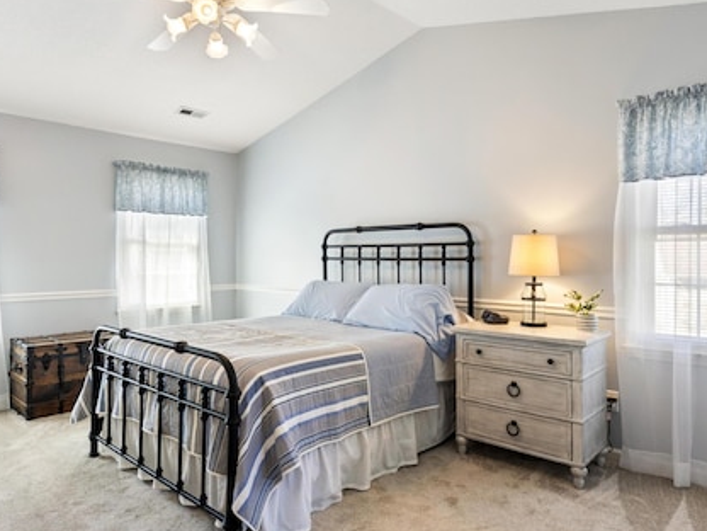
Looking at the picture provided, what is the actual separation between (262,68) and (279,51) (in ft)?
0.99

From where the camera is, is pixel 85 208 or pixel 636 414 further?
pixel 85 208

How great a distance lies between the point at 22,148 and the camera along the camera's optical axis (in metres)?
4.38

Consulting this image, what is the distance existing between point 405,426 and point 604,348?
1342 mm

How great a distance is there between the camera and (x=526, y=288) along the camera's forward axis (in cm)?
376

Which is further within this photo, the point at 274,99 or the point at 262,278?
the point at 262,278

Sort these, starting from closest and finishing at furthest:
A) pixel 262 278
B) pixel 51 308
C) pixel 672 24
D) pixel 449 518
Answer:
pixel 449 518
pixel 672 24
pixel 51 308
pixel 262 278

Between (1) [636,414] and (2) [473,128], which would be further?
(2) [473,128]

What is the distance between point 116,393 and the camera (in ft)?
10.4

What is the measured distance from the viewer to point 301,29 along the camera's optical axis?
12.6 feet

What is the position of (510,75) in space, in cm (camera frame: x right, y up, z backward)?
(115, 139, -381)

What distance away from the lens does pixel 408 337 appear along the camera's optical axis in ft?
11.1

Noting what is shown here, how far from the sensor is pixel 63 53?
360cm

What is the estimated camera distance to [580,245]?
139 inches

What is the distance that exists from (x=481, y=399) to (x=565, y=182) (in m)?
1.57

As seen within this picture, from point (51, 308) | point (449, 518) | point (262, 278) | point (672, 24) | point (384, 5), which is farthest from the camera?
point (262, 278)

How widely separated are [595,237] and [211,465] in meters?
2.73

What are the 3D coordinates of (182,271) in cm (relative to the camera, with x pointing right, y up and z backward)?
(-186, -6, -550)

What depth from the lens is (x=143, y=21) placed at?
136 inches

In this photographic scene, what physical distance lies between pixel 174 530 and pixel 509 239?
285 centimetres

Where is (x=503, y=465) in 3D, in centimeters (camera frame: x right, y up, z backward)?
(93, -124, -326)

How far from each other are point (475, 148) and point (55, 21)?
121 inches

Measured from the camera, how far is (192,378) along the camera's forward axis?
2.52 m
